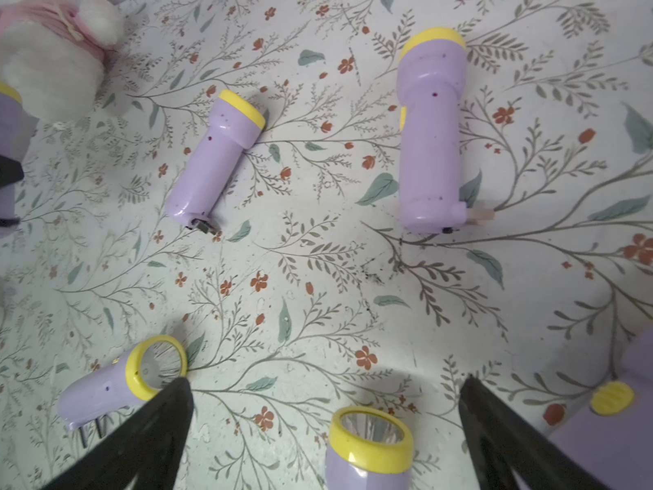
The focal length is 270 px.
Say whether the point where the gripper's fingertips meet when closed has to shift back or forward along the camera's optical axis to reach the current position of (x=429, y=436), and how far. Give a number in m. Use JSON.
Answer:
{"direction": "forward", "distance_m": 0.066}

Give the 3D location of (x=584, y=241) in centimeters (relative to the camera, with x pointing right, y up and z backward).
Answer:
(14.7, 0.2, -15.6)

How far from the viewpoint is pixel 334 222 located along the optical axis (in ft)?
0.722

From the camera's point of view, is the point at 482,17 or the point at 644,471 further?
the point at 482,17

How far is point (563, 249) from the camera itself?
15.9cm

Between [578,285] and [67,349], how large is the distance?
472 millimetres

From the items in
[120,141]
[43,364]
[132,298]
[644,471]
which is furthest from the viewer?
[120,141]

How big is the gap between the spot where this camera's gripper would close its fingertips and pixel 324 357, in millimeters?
105

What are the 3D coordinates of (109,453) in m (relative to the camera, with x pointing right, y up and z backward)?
(-0.050, -0.045, -0.064)

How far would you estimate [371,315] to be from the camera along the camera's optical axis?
19.2 cm

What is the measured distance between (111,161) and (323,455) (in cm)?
42.2

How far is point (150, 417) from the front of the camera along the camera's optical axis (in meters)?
0.076

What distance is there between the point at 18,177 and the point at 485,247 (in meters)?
0.355

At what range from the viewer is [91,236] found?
1.143ft

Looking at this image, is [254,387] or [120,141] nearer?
[254,387]

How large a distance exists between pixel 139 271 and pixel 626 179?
40.5 centimetres

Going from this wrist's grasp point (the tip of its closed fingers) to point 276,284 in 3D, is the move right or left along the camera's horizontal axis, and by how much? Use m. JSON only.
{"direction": "left", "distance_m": 0.042}

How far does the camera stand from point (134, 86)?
1.311ft

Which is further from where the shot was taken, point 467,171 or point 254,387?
point 254,387

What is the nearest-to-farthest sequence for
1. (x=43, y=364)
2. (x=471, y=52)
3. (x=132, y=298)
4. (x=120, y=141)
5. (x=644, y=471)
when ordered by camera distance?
(x=644, y=471), (x=471, y=52), (x=132, y=298), (x=43, y=364), (x=120, y=141)

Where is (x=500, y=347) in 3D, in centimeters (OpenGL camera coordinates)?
(10.1, -5.5, -15.9)

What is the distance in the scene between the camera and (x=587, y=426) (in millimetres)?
119

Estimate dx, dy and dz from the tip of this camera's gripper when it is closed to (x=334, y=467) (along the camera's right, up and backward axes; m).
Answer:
(0.004, -0.056, -0.044)

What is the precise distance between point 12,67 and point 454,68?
0.452 meters

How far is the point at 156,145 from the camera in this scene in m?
0.342

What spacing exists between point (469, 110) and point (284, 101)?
0.171 m

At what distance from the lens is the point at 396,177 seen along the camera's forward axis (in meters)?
0.209
